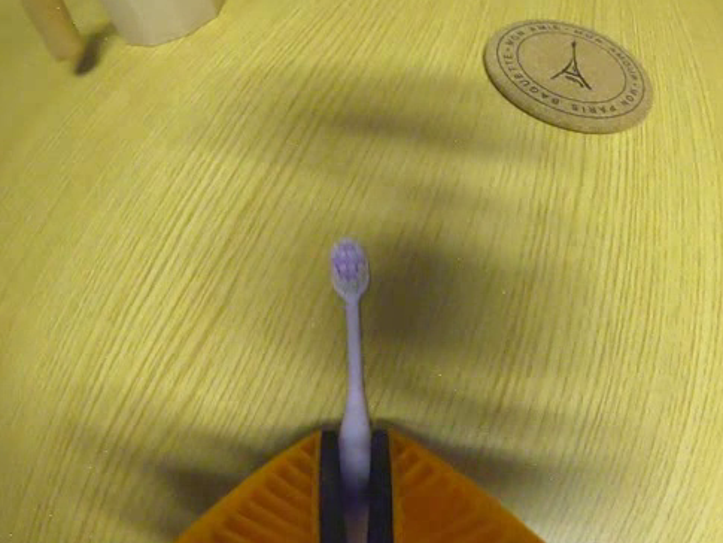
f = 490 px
distance from camera to the surface at (410, 124)? Round it.
Answer:
Around 8 inches
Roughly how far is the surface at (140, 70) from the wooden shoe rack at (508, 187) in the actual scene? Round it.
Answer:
There isn't a wooden shoe rack in this view.
Locate a toothbrush and estimate the distance from the camera (inches).
Answer:
(352, 357), 6 inches
